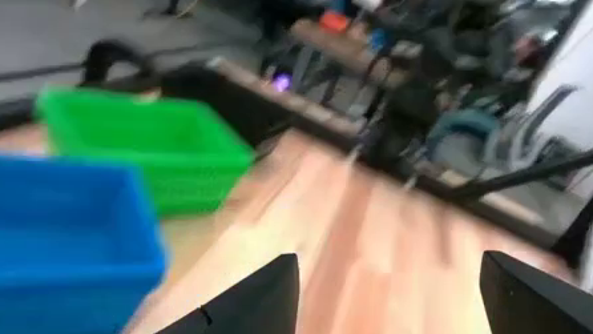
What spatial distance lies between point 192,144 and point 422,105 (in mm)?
383

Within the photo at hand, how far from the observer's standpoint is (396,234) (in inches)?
22.22

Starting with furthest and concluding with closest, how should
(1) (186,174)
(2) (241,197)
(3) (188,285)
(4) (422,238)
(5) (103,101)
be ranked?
(4) (422,238) > (2) (241,197) > (5) (103,101) > (1) (186,174) > (3) (188,285)

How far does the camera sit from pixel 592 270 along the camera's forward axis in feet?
2.083

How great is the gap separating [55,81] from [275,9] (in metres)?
2.613

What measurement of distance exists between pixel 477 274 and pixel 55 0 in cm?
427.2

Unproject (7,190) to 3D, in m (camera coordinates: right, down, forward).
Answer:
(-0.190, 0.017, 0.308)

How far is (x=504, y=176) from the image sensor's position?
715mm

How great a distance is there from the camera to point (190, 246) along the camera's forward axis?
39.7 centimetres

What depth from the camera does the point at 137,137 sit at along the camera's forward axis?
0.463 metres

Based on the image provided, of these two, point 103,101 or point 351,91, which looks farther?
point 351,91

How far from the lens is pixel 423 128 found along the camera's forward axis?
71.8cm

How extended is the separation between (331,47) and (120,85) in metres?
1.696

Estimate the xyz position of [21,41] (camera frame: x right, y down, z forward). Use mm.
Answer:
(-1670, -759, 2912)

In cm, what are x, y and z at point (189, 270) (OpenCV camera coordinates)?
(-8.9, 8.8, 37.0)

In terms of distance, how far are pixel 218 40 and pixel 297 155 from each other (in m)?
4.335

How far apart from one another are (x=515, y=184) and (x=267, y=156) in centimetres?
42.7

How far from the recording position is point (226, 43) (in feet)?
15.430

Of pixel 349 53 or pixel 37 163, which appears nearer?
pixel 37 163

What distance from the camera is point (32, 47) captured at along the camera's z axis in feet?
9.553

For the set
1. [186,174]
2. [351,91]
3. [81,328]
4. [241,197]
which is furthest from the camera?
[351,91]

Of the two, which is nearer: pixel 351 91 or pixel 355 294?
pixel 355 294

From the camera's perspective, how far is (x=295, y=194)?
0.560 meters
